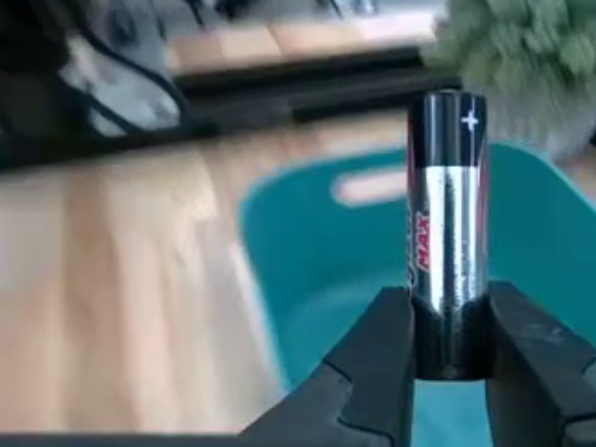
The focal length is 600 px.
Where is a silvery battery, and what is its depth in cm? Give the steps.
Position in the image: (449, 209)
Edge pixels: (448, 89), (448, 379)
Size in the image = 379 - 89 = 290 px
Physical size ≈ 5.1 cm
Depth = focal length · physical size / size in the image = 600 · 5.1 / 290 = 10.6 cm
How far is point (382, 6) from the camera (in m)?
2.655
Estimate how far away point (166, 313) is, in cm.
30.2
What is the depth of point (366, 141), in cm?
42.4
